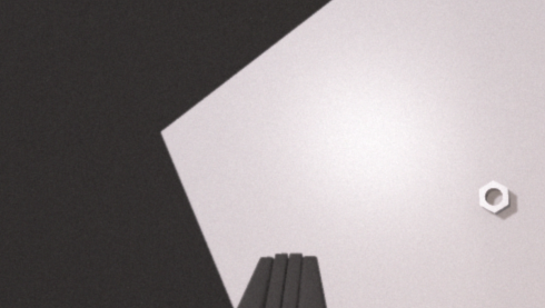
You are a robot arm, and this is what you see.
Input: The nut at (492, 188) and the point at (145, 25): which of them is farther from the lens?
Output: The point at (145, 25).
Input: which one is more distant the point at (119, 198) or the point at (439, 97)
Output: The point at (119, 198).
Input: Estimate depth: the point at (29, 247). Use metres.
Output: About 1.85 m.
Input: Depth reading at the point at (168, 229)? Use metres.
Output: About 1.62 m.
